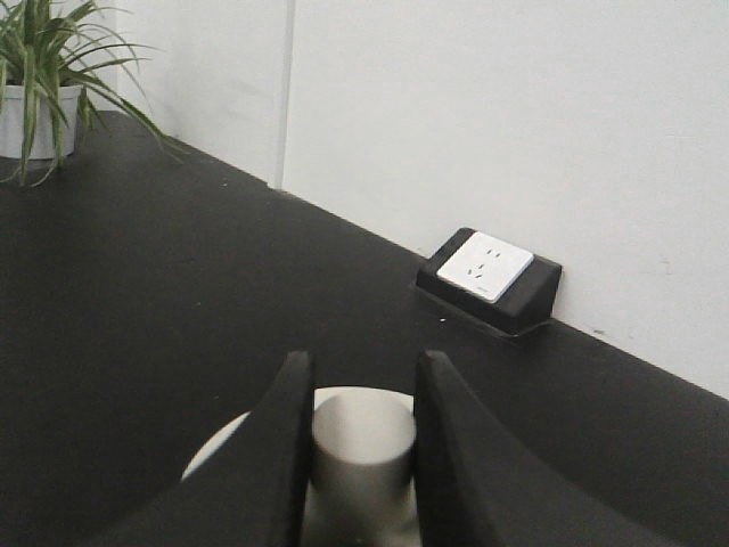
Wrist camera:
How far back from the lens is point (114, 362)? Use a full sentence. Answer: The depth of point (114, 362) is 19.6 inches.
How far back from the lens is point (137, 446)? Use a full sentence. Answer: The depth of point (137, 446) is 16.1 inches.
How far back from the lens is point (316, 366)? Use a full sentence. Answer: The depth of point (316, 366) is 20.9 inches.
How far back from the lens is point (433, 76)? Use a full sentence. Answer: The depth of point (433, 76) is 29.7 inches.
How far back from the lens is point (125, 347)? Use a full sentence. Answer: The depth of point (125, 347) is 20.6 inches.
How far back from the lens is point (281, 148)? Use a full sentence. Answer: The depth of point (281, 148) is 40.6 inches.
